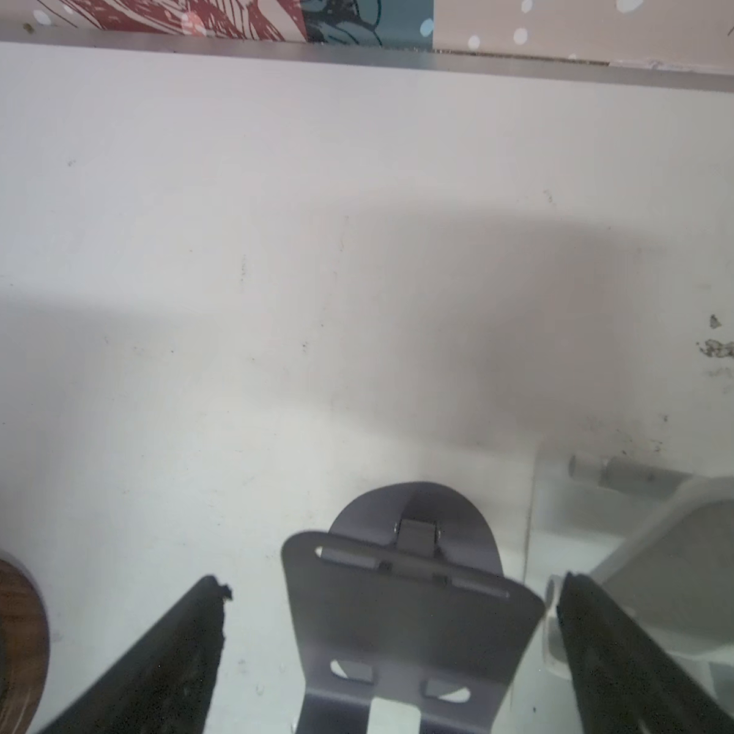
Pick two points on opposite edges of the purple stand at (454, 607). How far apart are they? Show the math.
Real span ≈ 6.2 cm
Edges: (290, 607), (545, 607)
Span in pixels = 545 − 290 = 255 px
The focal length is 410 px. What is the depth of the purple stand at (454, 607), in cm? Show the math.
Distance from the camera = focal length × real span ÷ span in pixels = 410 × 6.2 ÷ 255 = 10.0 cm
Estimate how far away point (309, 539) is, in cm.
9.0
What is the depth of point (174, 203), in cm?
24.3
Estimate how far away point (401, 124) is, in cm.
24.4
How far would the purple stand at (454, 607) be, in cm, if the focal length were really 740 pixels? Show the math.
Distance from the camera = focal length × real span ÷ span in pixels = 740 × 6.2 ÷ 255 = 18.0 cm
